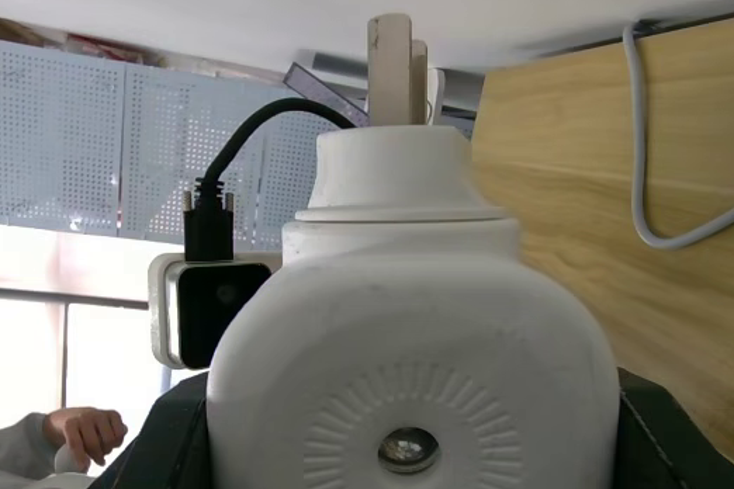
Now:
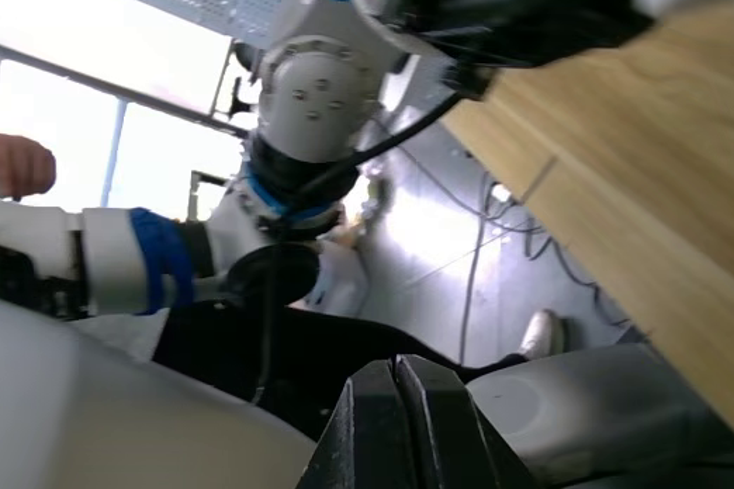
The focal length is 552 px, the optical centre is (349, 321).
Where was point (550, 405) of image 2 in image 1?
out of view
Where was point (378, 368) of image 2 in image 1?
on the gripper
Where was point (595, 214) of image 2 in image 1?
hidden
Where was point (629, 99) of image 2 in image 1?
[569, 282]
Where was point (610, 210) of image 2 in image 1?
hidden
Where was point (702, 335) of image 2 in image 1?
hidden
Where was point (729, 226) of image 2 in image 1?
[666, 383]
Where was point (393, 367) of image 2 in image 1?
on the gripper
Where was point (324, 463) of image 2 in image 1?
on the gripper
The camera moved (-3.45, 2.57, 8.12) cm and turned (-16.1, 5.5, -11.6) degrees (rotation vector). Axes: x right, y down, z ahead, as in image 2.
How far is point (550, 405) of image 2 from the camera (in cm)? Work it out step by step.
Match in image 1: out of view, so can't triangulate
Estimated depth ~ 40.8 cm
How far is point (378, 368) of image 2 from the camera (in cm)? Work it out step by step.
Match in image 1: it moves with the camera, so can't triangulate
Estimated depth ~ 9.1 cm
